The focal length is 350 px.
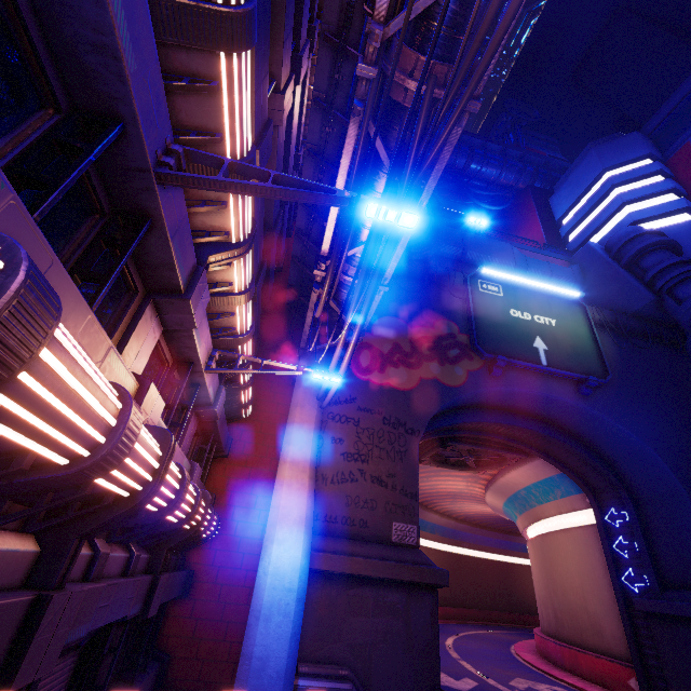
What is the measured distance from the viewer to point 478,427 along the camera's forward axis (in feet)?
66.0

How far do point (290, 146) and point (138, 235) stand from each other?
12084 mm

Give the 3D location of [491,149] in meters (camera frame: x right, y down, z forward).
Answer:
(17.12, -22.94, 40.44)

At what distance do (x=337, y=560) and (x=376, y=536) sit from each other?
185 centimetres

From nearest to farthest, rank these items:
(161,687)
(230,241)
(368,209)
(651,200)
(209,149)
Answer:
(368,209)
(209,149)
(230,241)
(161,687)
(651,200)

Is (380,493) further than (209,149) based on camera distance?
Yes

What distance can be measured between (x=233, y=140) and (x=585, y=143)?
78350mm

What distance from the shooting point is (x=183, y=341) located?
22.6 ft

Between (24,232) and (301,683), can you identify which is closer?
(24,232)

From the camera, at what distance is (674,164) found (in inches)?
1116

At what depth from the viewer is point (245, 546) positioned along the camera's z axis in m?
12.9

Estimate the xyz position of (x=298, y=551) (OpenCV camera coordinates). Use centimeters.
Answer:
(-112, 490, 823)

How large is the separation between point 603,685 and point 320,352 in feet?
75.9

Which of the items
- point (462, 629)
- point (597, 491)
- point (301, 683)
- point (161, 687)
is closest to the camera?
point (301, 683)

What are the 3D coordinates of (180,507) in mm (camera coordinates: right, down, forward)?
(-3096, 3055, 6496)

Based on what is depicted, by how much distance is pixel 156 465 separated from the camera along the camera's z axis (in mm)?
4434

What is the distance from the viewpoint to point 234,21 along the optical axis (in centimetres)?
404

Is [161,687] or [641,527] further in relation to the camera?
[641,527]

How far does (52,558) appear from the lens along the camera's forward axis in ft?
12.6

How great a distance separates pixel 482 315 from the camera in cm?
1817

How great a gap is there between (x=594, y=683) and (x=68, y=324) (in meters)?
28.9

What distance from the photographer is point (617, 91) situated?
49844 mm

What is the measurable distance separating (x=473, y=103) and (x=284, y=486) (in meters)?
9.84
